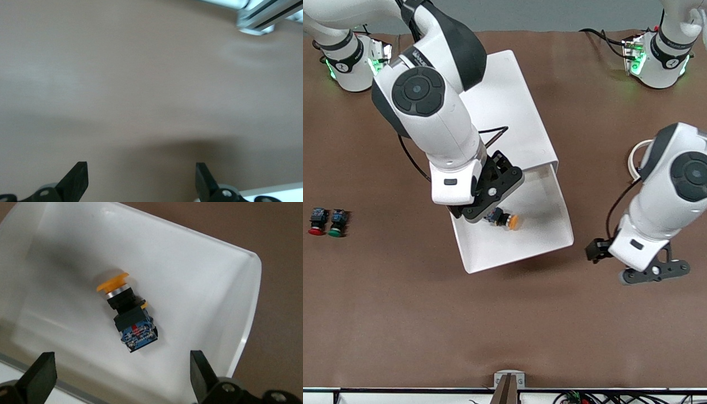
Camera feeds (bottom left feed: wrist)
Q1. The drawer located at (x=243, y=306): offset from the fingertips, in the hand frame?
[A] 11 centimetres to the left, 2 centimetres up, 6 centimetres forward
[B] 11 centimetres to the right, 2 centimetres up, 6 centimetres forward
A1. [B]

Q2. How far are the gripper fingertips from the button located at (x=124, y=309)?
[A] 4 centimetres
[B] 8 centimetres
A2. [B]

